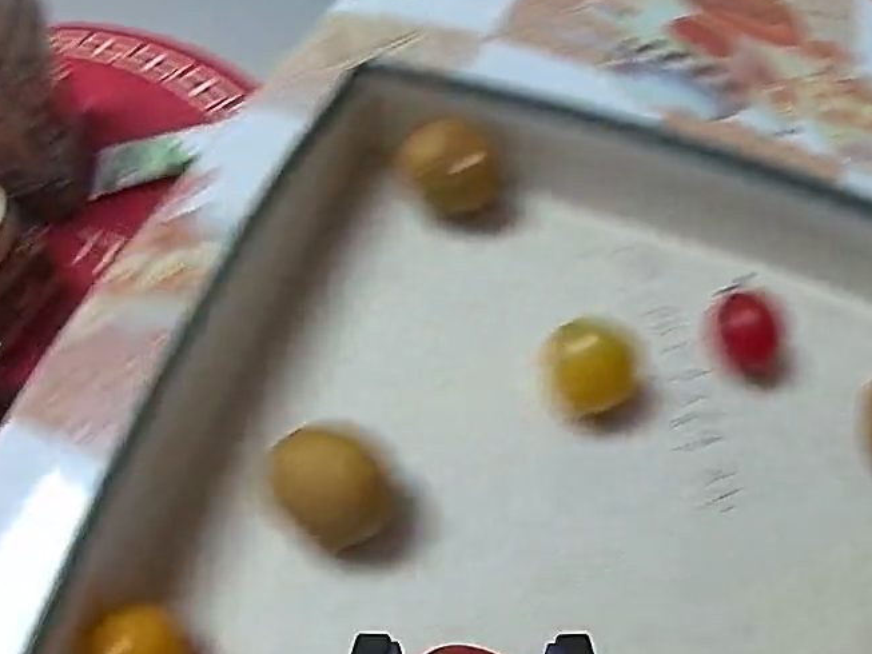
If we cropped this photo down to only its left half, would the yellow tomato at (590, 365) still be in it?
No
If a vertical line is drawn on the image halfway between the yellow tomato at (590, 365) and the red tomato at (748, 329), is the red tomato at (748, 329) to its right or left?
Right
